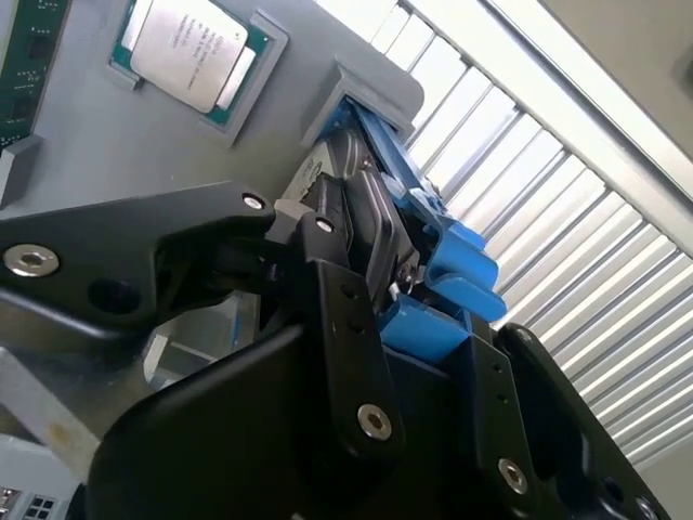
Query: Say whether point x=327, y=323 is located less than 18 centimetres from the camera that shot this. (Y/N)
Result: Y.
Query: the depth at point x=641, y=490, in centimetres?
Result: 8.9
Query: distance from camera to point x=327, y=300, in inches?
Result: 3.5
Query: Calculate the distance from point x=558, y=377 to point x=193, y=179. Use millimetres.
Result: 226
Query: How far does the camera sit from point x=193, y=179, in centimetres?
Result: 26.2
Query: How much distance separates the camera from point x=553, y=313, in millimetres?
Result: 325
